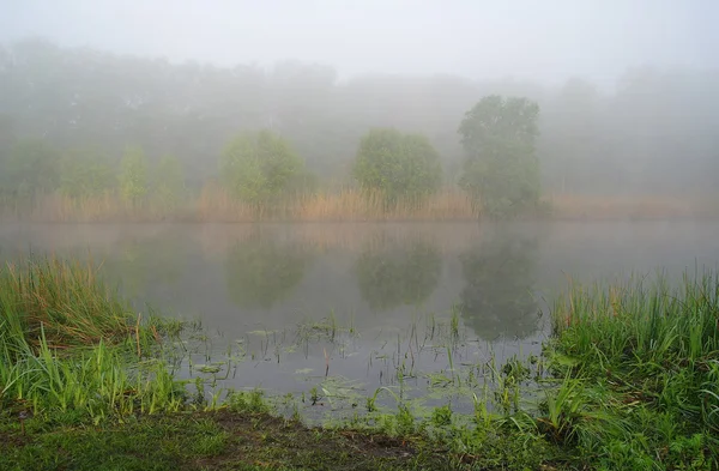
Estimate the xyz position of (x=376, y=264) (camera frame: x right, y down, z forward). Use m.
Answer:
(0.40, 0.67, 11.75)

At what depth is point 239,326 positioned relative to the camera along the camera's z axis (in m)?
6.08

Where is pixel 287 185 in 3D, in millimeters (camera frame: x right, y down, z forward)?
(-3050, -2117, 21281)

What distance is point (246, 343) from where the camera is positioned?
5.27 m

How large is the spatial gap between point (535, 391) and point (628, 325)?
4.35ft

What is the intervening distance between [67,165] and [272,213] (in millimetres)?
9256

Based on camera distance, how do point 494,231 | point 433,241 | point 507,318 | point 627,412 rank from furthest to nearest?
point 494,231, point 433,241, point 507,318, point 627,412

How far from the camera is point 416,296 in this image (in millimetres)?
8203

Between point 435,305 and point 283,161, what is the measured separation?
15.4 metres

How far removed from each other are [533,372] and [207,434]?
2.69 m

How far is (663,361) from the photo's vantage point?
12.2 ft

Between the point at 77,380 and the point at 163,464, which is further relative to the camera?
the point at 77,380

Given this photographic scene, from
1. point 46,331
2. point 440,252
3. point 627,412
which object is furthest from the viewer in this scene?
point 440,252

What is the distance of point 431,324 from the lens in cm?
614

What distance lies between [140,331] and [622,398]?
428cm

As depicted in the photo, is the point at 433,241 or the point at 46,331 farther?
the point at 433,241

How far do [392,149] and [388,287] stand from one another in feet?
46.1

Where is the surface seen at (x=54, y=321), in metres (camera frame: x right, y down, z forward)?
(-2.89, 0.82, 4.80)

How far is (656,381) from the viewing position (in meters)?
3.43

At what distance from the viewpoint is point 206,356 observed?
15.5 ft

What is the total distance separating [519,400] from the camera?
3465 millimetres

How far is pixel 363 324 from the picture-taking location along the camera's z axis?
6.27 metres

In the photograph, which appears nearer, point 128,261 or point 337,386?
point 337,386
